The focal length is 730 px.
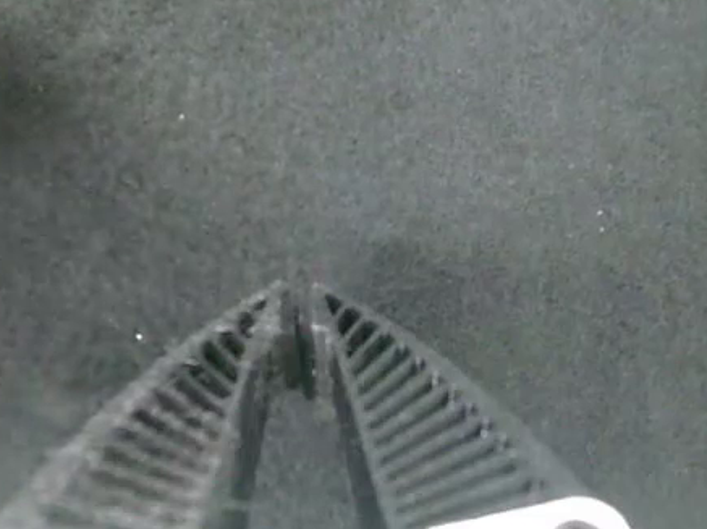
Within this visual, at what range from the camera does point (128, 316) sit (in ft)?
0.47

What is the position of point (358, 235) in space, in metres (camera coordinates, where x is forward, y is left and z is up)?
(0.145, -0.001, 0.006)

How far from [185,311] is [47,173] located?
38 mm

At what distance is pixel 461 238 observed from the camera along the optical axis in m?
0.15

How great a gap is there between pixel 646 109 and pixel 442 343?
0.210ft

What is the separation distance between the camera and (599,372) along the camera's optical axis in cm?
14.6

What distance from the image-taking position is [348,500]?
0.14 metres

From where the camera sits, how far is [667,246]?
0.15 m

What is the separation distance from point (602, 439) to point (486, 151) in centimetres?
6.0

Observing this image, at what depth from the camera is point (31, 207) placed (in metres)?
0.14

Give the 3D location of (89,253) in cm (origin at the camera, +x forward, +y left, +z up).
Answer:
(14.3, 5.1, 0.2)

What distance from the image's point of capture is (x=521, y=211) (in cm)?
14.7

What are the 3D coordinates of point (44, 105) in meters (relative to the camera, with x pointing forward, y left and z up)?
(0.144, 0.061, 0.031)

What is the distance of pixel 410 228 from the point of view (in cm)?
14.6

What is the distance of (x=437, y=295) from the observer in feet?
0.48

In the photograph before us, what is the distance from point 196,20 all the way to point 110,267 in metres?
0.05

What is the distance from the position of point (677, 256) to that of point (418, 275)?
0.05 metres
